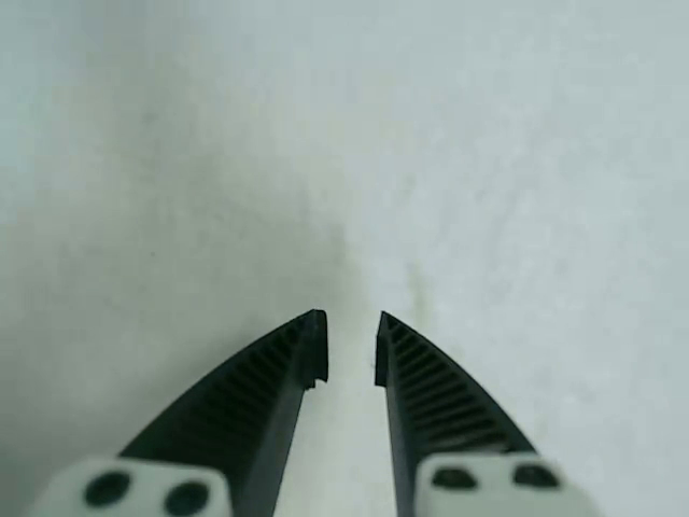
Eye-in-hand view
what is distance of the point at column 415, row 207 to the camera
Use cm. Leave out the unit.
14.9

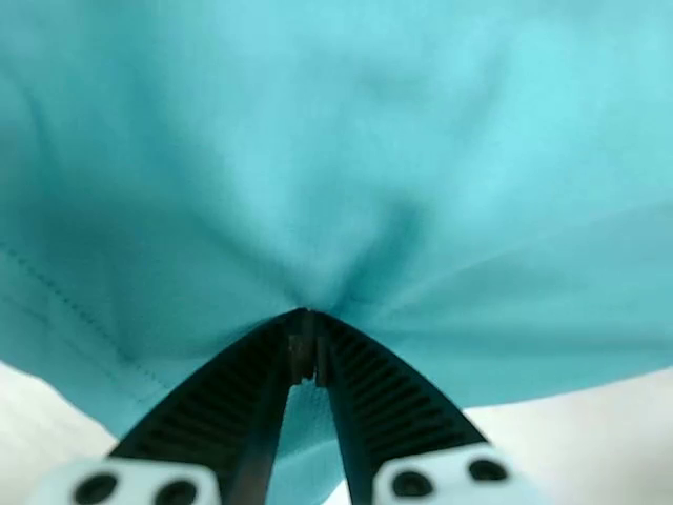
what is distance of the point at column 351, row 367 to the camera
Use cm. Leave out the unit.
10.5

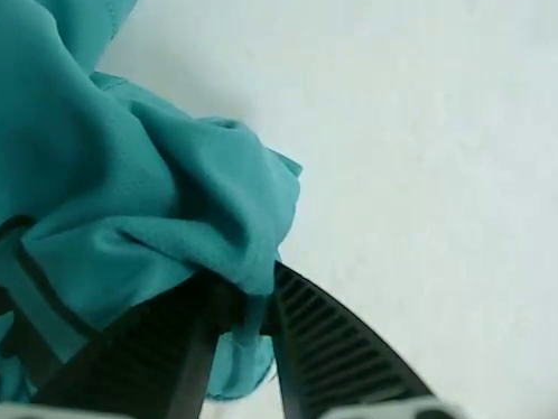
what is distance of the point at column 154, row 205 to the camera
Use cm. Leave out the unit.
13.2

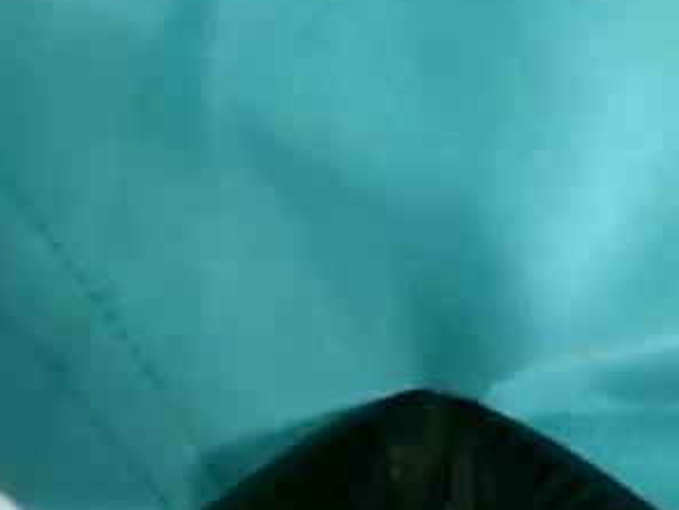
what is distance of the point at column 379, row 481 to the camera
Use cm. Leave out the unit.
11.2

